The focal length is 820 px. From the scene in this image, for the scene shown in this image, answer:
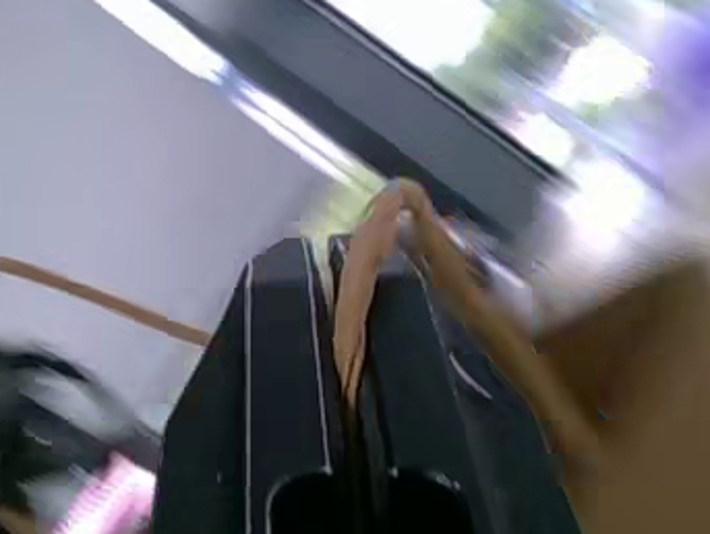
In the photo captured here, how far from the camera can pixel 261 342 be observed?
7.2 centimetres

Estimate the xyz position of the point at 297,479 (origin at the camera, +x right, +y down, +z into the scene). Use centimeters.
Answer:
(-0.4, 1.5, 6.2)

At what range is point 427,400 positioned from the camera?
68 millimetres

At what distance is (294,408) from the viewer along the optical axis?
66mm

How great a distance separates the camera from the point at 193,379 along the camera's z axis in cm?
7.1

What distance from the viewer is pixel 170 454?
0.213ft

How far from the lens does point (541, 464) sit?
6.7 centimetres

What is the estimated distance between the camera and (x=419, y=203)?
0.316 ft

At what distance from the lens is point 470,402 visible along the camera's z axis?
2.74 inches

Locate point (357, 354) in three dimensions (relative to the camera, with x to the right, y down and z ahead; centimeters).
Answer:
(0.0, 0.7, 7.2)

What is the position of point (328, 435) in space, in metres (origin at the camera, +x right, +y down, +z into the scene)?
(-0.002, 0.013, 0.064)

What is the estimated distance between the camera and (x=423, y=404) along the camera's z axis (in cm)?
6.8
